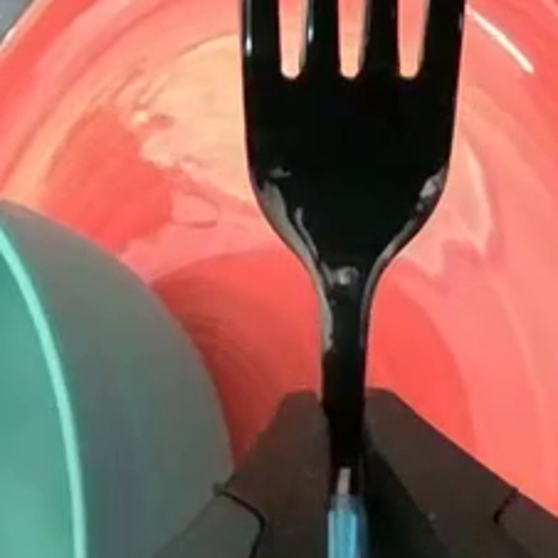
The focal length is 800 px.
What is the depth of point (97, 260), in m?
0.165
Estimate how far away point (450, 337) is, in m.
0.160
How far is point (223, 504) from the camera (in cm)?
7.2
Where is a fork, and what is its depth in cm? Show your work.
Location: (346, 134)
Edge pixels: (248, 155), (448, 155)
Span in pixels = 448 - 248 = 200 px
Actual span ≈ 2.4 cm
Depth = focal length × actual span / span in pixels = 800 × 2.4 / 200 = 9.6 cm
